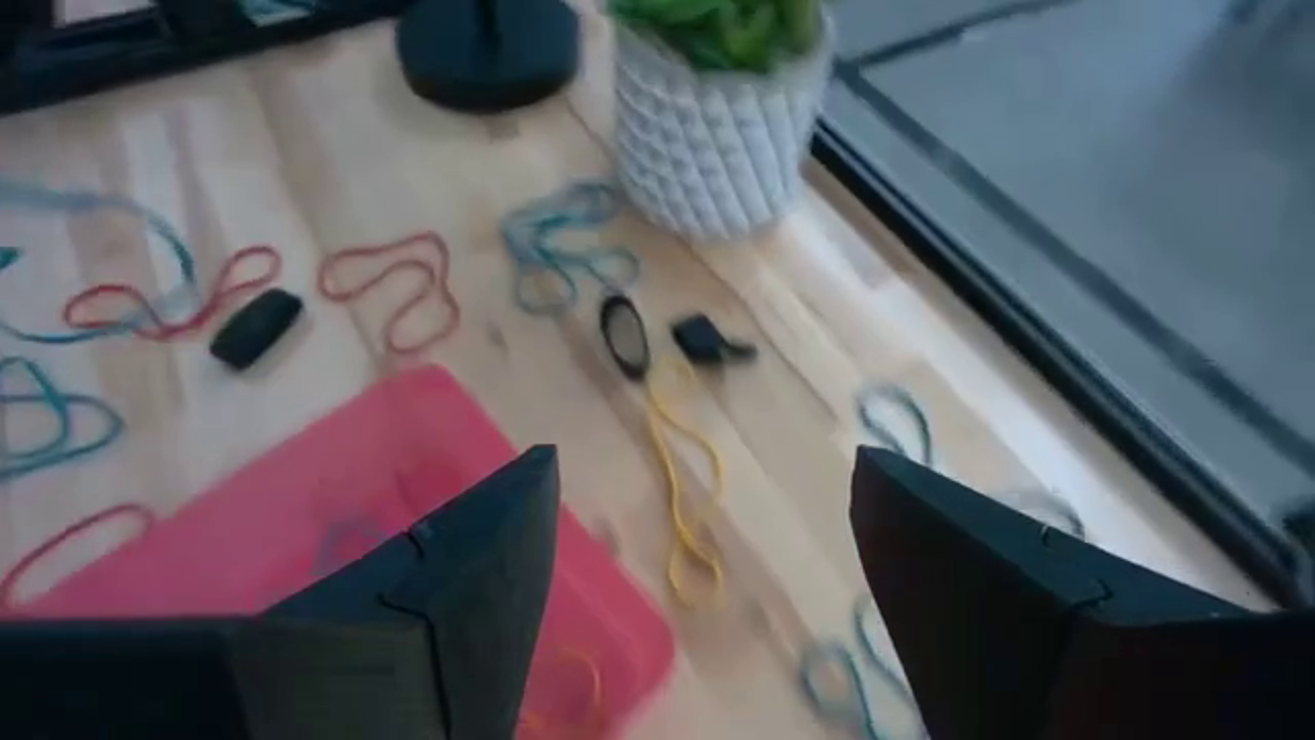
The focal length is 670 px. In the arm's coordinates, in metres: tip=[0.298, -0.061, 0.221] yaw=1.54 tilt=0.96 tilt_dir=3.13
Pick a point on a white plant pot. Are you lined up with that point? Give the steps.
White plant pot: pixel (714, 126)
Going straight down, the gripper lands at: (685, 699)
Gap right in the picture ≈ 0.019 m
Gap up in the picture ≈ 0.281 m
Picture right, in the arm's axes = (cos(yaw), sin(yaw)) = (cos(1.54), sin(1.54)) = (0.031, 1.000)
Picture up, in the arm's axes = (-sin(yaw), cos(yaw)) = (-1.000, 0.031)
Move = gap right × picture right + gap up × picture up = 0.019 × (0.031, 1.000) + 0.281 × (-1.000, 0.031) = (-0.280, 0.028) m
Target = tip + move = (0.298, -0.061) + (-0.280, 0.028) = (0.018, -0.033) m
Length of the move = √((-0.280)² + 0.028²) = 0.281 m
Lined up (within 0.02 m)? 0.281 ≥ 0.02, so no
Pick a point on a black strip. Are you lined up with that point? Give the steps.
Black strip: pixel (1184, 482)
Going straight down, the gripper lands at: (685, 699)
Gap right in the picture ≈ 0.271 m
Gap up in the picture ≈ 0.106 m
Picture right, in the arm's axes = (cos(yaw), sin(yaw)) = (cos(1.54), sin(1.54)) = (0.031, 1.000)
Picture up, in the arm's axes = (-sin(yaw), cos(yaw)) = (-1.000, 0.031)
Move = gap right × picture right + gap up × picture up = 0.271 × (0.031, 1.000) + 0.106 × (-1.000, 0.031) = (-0.098, 0.274) m
Target = tip + move = (0.298, -0.061) + (-0.098, 0.274) = (0.200, 0.213) m
Length of the move = √((-0.098)² + 0.274²) = 0.291 m
Lined up (within 0.02 m)? 0.291 ≥ 0.02, so no
